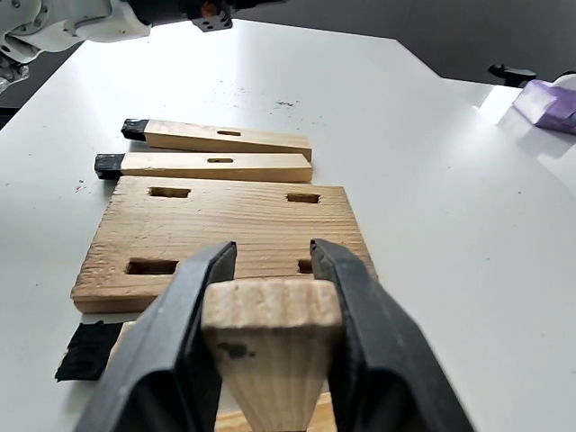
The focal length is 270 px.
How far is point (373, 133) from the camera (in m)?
0.437
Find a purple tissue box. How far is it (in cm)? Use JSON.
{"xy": [549, 107], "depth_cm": 53.0}
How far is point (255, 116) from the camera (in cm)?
42.4
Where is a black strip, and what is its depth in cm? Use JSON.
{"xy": [106, 164], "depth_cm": 28.7}
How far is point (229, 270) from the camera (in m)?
0.092
